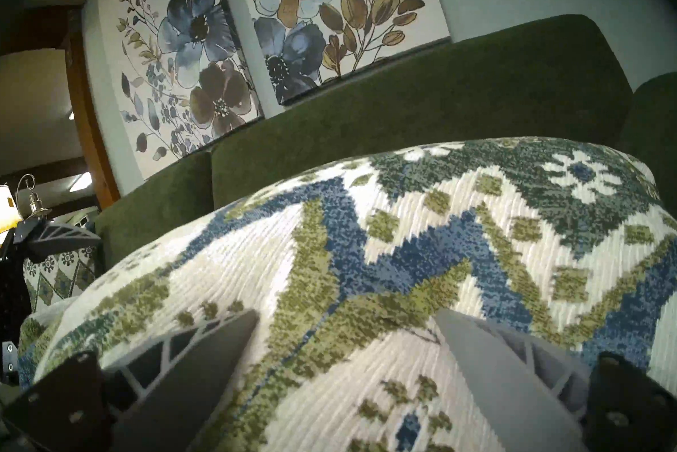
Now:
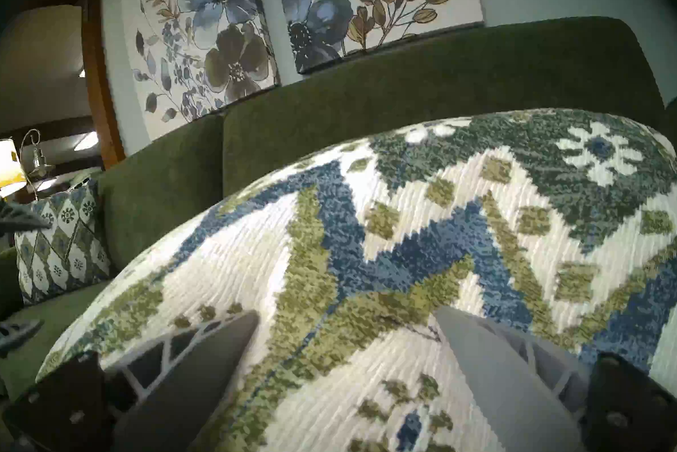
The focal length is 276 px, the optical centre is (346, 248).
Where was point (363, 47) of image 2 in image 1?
[338, 75]
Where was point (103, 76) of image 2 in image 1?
[92, 117]
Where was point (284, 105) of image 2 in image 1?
[267, 137]
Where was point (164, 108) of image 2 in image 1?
[155, 147]
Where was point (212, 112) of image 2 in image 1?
[200, 148]
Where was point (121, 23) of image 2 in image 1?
[106, 65]
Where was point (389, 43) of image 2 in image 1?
[362, 69]
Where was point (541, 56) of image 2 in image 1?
[502, 66]
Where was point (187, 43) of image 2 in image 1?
[171, 82]
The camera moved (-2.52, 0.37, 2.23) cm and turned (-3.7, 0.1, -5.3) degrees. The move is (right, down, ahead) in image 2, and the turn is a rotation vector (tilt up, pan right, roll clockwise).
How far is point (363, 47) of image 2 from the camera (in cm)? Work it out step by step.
Match in image 1: (338, 75)
Lens distortion: too large to triangulate
Estimated depth ≈ 80.7 cm
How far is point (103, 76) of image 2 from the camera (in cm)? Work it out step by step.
Match in image 1: (92, 117)
Lens distortion: too large to triangulate
Estimated depth ≈ 124.0 cm
